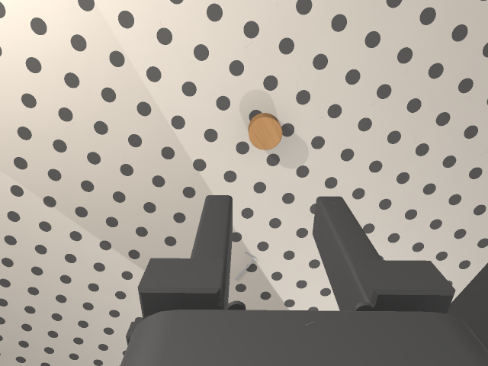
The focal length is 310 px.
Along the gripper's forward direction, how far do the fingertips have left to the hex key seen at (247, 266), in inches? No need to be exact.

10in

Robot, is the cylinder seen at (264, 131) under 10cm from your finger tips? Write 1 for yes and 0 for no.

0

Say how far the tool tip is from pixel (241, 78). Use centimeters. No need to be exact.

27cm

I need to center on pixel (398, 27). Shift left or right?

right

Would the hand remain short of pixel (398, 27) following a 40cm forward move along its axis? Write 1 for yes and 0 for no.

0

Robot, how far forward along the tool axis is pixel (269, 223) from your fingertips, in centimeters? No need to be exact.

27cm

